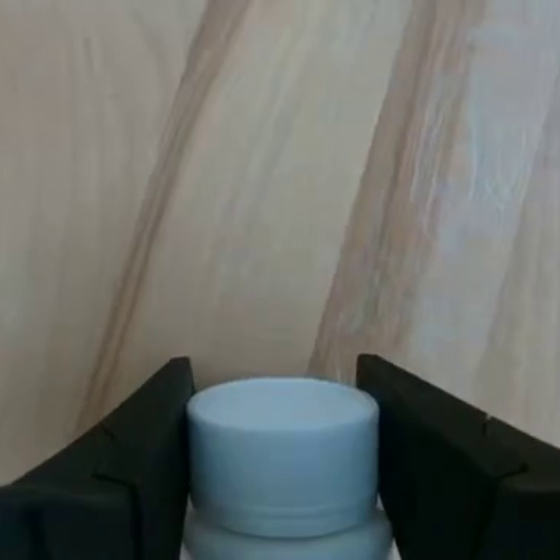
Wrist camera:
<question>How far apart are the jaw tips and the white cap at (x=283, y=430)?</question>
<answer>The white cap at (x=283, y=430) lies roughly 0.035 meters from the fingertips.</answer>
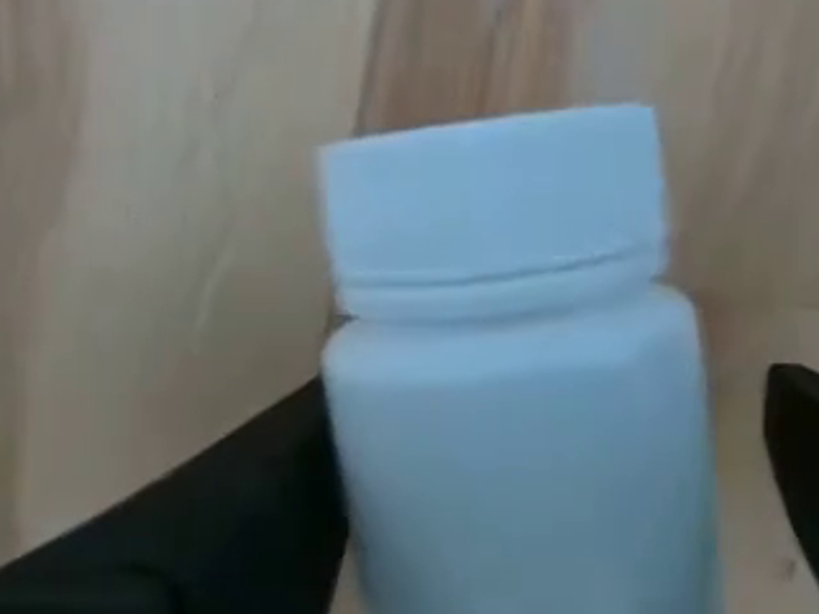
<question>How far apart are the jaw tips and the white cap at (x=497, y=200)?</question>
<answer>The white cap at (x=497, y=200) lies roughly 0.042 meters from the fingertips.</answer>
